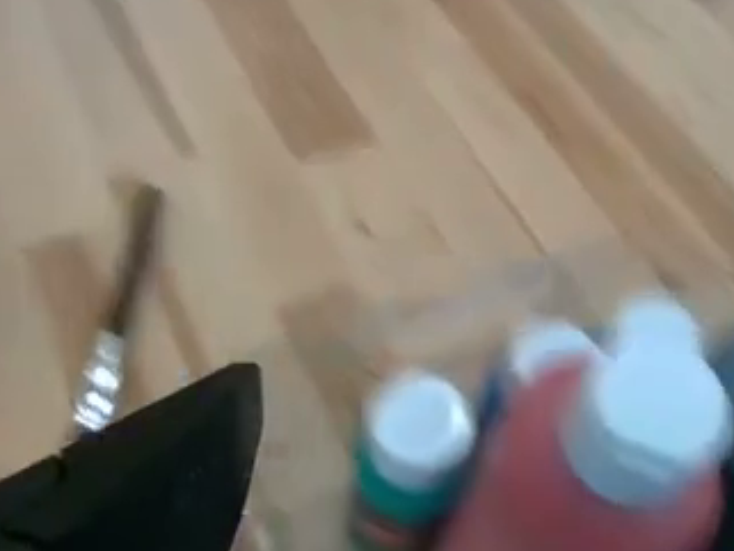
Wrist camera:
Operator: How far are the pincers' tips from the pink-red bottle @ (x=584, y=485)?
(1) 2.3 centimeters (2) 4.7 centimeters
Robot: (2)
